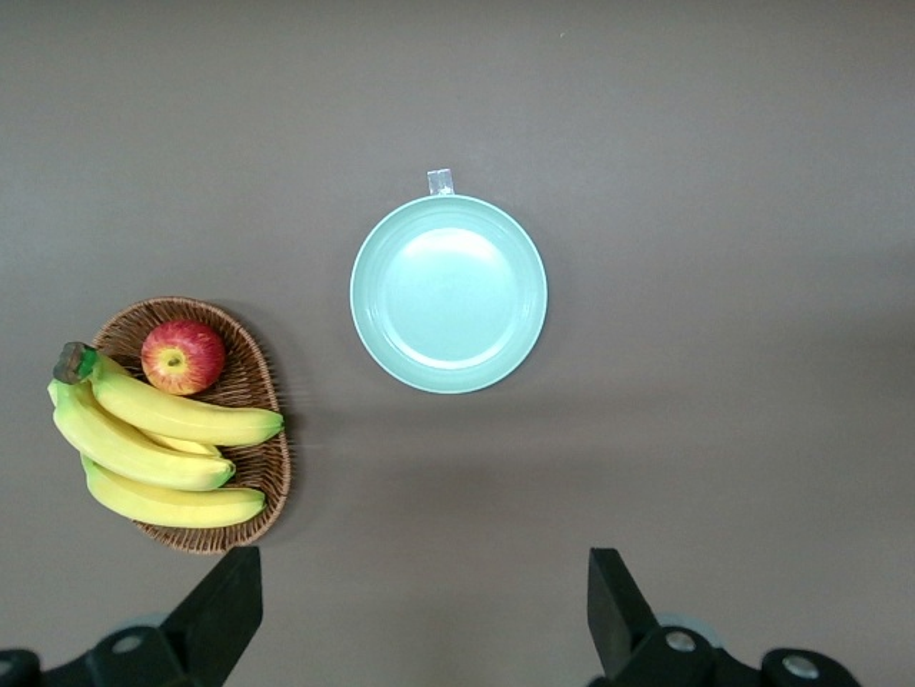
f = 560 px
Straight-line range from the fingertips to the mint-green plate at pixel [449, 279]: 42.5 centimetres.
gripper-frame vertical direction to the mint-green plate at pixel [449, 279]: Up.
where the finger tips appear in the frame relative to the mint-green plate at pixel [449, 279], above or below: Below.
